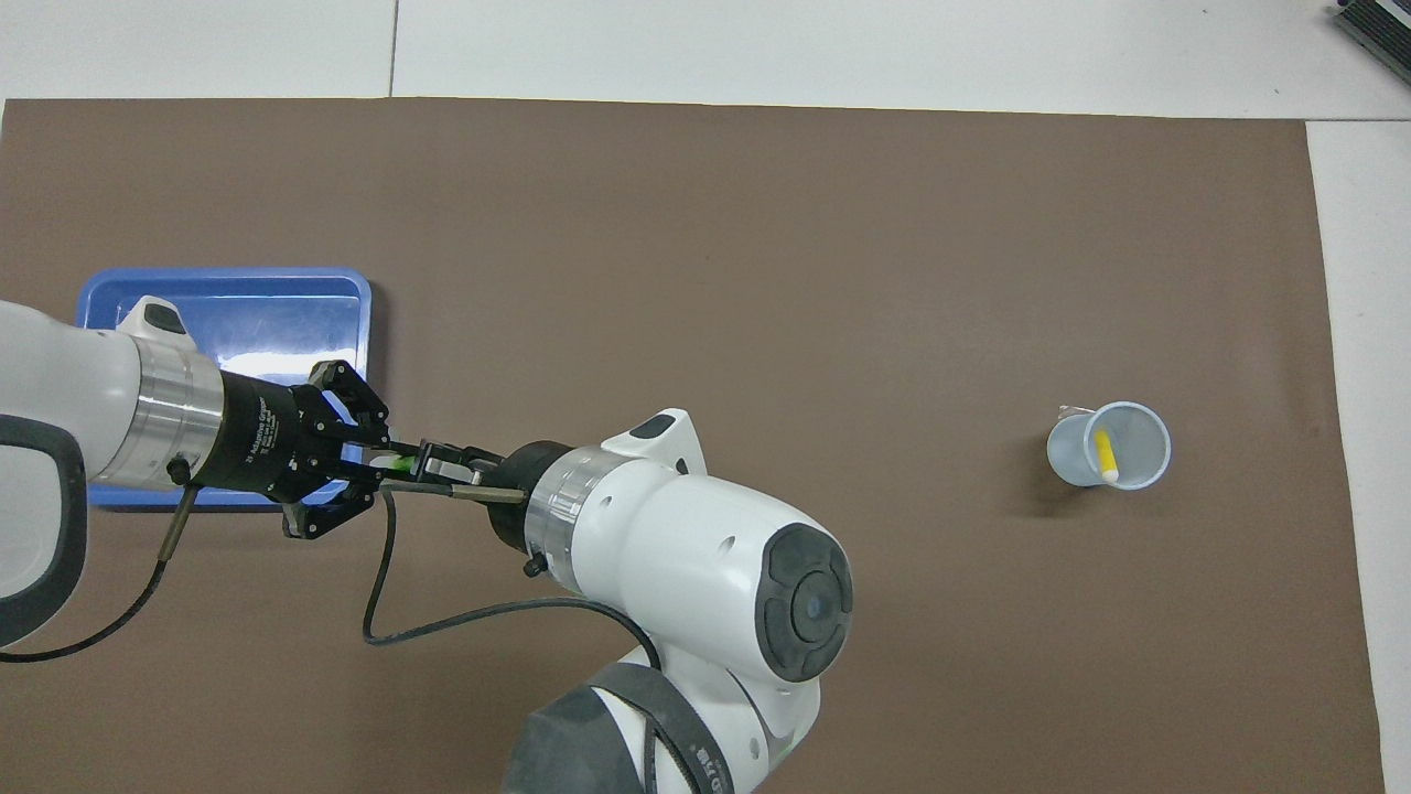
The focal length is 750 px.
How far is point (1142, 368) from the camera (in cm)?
89.1
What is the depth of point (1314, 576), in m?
0.858
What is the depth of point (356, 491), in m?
0.580
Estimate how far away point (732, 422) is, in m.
0.881
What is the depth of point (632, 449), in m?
0.451
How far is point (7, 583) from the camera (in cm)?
34.9
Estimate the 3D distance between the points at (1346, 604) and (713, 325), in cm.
78.4
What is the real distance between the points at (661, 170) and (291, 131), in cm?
45.6
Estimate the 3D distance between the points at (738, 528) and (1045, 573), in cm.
64.3
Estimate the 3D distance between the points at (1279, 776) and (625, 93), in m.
1.079
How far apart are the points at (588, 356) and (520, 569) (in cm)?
25.4
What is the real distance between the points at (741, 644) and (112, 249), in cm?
95.7
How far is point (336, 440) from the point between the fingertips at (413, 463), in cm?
8.6
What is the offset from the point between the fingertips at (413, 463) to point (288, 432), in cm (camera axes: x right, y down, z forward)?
-3.0, -3.2, -13.7
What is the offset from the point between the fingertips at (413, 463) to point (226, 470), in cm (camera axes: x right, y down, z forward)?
-5.6, -1.0, -15.9
